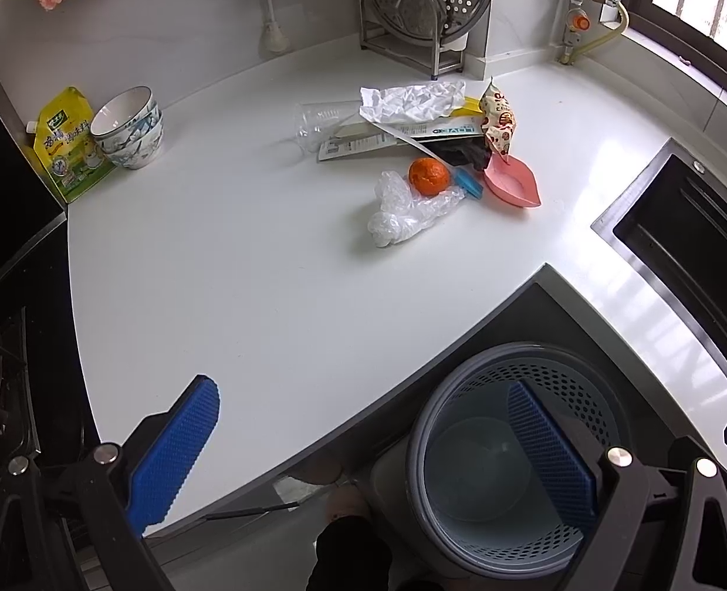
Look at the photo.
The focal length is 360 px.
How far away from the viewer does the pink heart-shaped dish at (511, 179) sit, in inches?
15.2
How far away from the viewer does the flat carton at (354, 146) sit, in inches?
16.6
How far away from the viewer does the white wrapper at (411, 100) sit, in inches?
16.0
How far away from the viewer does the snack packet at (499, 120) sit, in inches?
14.1
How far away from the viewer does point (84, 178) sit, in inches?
17.6
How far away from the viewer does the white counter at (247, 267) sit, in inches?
14.1
